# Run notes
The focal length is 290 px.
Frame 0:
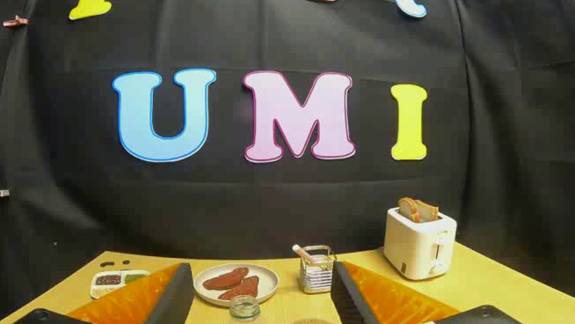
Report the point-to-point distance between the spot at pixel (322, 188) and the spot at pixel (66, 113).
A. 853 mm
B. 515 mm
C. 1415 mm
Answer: A. 853 mm
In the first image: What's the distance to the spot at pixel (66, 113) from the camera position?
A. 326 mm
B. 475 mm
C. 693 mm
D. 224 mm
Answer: C. 693 mm
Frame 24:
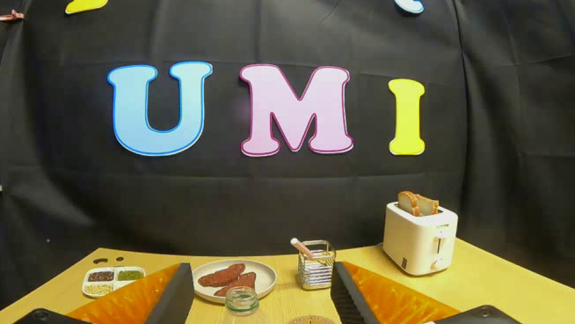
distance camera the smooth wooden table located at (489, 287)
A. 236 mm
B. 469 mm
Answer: B. 469 mm
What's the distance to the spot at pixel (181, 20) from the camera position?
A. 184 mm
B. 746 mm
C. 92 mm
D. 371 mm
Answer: B. 746 mm
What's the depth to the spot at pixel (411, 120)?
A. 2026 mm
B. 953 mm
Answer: B. 953 mm
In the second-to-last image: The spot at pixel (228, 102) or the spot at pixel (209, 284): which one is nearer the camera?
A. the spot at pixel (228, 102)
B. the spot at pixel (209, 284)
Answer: B. the spot at pixel (209, 284)
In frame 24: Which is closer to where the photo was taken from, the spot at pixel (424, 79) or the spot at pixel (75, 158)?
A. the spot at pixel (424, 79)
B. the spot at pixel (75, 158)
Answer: B. the spot at pixel (75, 158)
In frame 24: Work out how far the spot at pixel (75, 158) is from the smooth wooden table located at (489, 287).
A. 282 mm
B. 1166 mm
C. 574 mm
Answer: B. 1166 mm
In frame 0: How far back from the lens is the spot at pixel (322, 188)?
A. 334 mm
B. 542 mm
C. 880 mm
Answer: C. 880 mm
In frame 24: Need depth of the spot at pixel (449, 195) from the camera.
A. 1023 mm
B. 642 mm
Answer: A. 1023 mm
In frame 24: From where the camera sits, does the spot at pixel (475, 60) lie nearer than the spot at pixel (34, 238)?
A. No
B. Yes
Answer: A. No
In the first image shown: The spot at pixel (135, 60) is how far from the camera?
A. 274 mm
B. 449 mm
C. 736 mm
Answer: C. 736 mm
